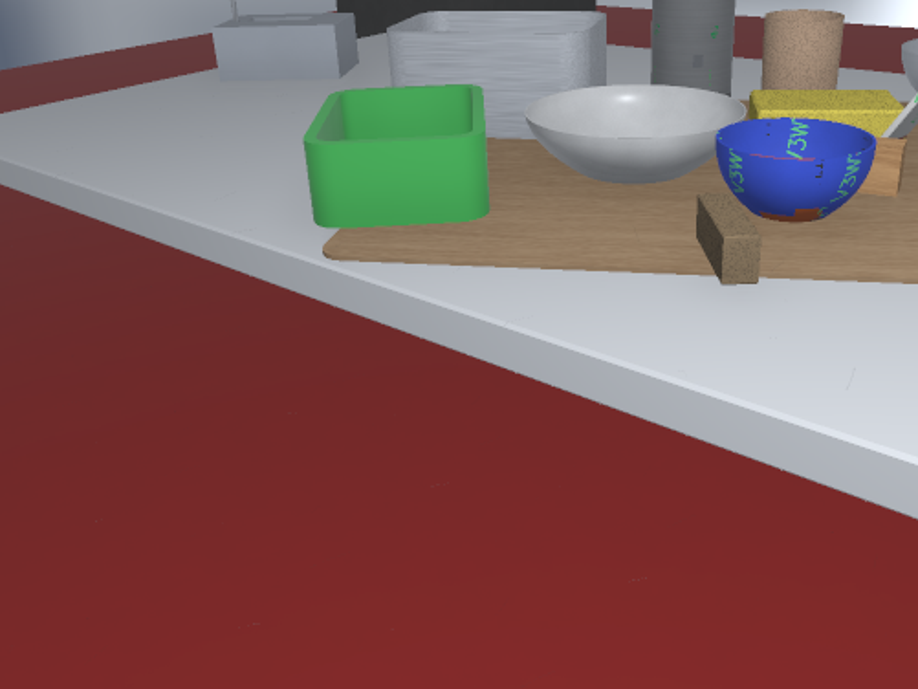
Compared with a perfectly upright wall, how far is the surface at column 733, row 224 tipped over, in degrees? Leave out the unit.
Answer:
90
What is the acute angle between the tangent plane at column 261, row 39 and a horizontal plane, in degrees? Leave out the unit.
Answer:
90
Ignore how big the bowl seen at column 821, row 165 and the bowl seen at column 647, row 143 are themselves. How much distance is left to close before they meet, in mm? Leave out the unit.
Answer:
7
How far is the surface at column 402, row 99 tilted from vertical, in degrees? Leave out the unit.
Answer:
1
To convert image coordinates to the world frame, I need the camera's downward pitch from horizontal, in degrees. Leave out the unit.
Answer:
28
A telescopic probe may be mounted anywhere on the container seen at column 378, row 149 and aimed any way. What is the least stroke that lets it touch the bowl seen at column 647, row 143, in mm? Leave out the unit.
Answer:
29
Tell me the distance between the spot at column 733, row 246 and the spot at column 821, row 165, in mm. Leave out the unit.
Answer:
92
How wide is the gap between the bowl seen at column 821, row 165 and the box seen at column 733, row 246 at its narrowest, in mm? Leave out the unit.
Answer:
19
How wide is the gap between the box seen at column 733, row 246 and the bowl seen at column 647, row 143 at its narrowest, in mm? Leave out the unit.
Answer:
69
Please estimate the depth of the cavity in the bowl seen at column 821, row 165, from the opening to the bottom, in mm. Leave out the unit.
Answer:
42
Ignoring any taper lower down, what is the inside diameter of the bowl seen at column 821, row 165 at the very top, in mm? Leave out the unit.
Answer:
91
